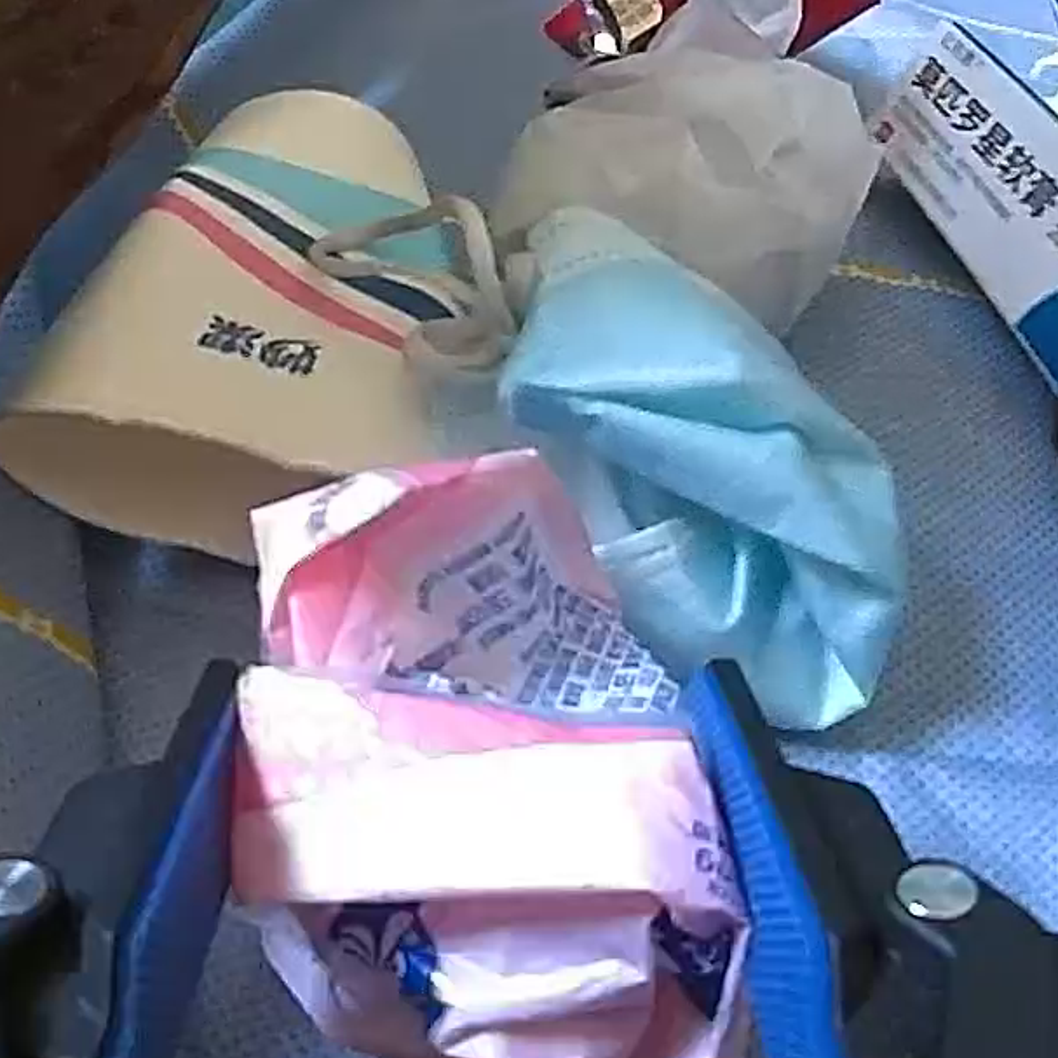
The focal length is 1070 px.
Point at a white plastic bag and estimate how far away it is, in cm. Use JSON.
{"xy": [703, 155], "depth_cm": 19.2}
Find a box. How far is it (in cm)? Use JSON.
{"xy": [1015, 169], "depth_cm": 21.4}
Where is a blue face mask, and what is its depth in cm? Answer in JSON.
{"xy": [703, 448], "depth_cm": 14.5}
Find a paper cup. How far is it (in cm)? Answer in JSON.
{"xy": [213, 330], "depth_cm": 17.4}
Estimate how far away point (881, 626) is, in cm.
15.0
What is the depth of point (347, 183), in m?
0.202
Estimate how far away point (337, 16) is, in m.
0.297
